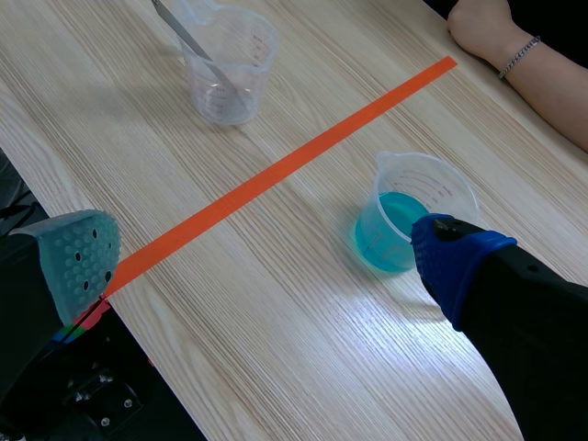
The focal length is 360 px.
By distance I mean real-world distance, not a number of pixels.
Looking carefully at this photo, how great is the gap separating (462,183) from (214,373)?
264mm

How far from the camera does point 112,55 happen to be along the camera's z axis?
1.307 feet

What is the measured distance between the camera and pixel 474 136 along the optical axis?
457mm

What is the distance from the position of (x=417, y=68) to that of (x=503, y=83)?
5.25 inches

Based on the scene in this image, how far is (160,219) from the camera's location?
0.333 meters

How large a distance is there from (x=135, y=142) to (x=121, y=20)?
0.177 m

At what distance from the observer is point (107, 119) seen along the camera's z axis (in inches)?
14.33

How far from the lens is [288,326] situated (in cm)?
31.5

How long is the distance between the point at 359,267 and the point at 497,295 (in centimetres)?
27.3

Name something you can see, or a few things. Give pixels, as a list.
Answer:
- blue beaker (413, 216)
- empty beaker (231, 64)

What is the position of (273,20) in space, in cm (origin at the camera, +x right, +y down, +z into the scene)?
(-3.5, -26.3, 47.3)

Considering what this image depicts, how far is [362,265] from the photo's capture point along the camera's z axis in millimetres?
353

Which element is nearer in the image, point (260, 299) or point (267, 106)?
point (260, 299)

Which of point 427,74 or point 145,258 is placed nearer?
point 145,258

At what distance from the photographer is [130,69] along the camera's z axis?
0.396 meters

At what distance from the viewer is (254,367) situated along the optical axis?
11.65 inches

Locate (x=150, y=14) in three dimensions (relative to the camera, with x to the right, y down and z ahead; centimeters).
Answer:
(-18.3, -25.0, 43.4)
